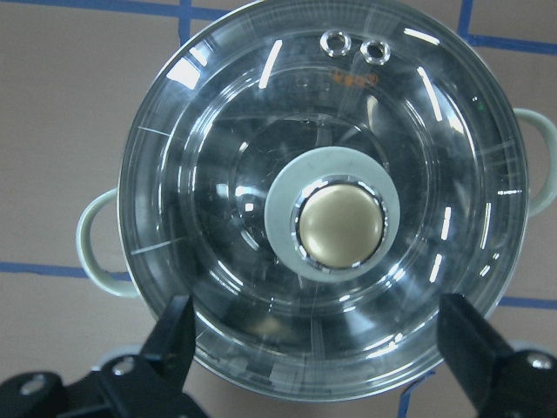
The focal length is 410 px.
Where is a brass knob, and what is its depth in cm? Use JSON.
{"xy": [341, 221], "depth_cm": 18.1}
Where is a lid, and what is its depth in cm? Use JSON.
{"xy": [324, 176], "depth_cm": 19.1}
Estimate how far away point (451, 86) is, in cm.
23.8
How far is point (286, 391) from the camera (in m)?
0.256
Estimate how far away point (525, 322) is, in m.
0.403
